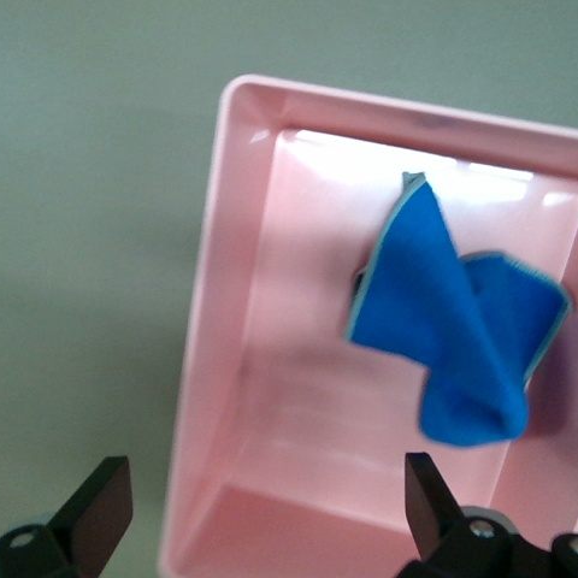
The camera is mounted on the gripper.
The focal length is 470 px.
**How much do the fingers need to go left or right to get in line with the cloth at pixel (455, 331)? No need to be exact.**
11 centimeters to the right

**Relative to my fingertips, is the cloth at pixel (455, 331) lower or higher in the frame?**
higher

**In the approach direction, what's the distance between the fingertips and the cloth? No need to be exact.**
~13 centimeters

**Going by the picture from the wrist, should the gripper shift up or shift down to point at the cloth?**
up

